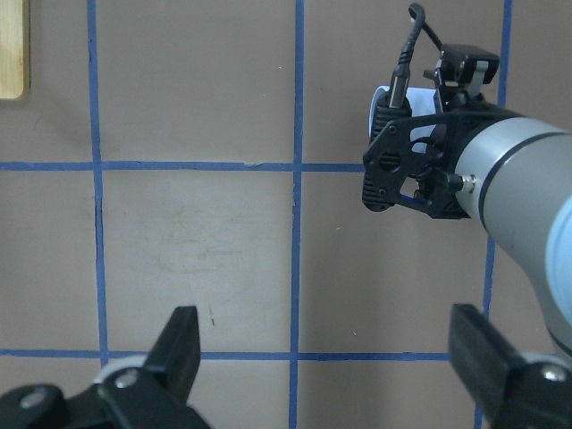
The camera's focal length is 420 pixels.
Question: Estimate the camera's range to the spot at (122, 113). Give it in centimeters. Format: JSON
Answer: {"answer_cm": 48.9}

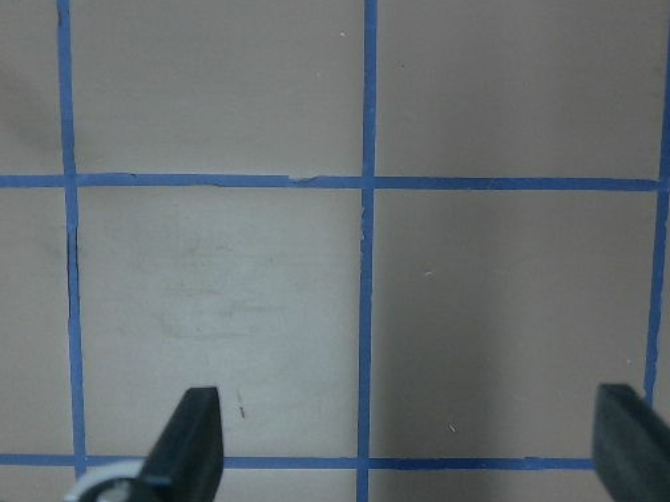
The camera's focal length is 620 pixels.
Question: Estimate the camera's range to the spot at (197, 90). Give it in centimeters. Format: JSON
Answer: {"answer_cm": 49.3}

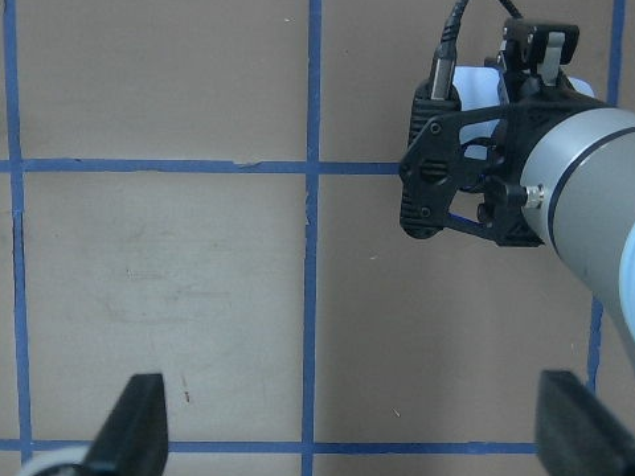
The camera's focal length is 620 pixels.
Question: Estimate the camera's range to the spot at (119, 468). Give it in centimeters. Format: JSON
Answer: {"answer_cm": 11.1}

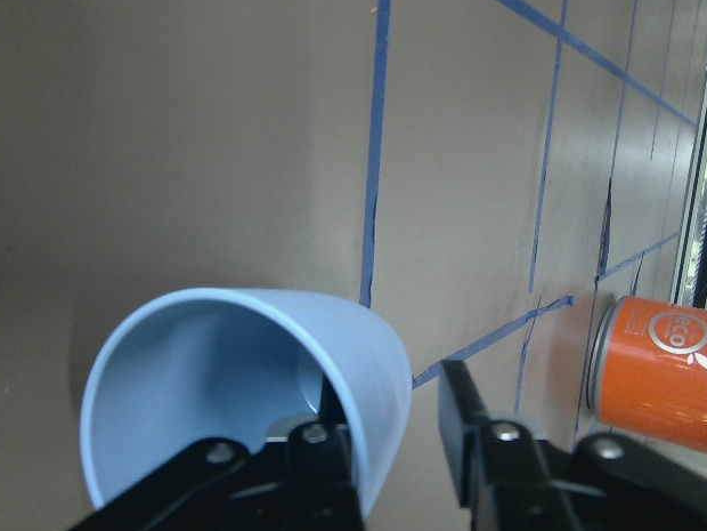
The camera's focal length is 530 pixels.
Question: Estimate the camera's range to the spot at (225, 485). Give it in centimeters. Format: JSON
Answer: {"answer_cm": 10.3}

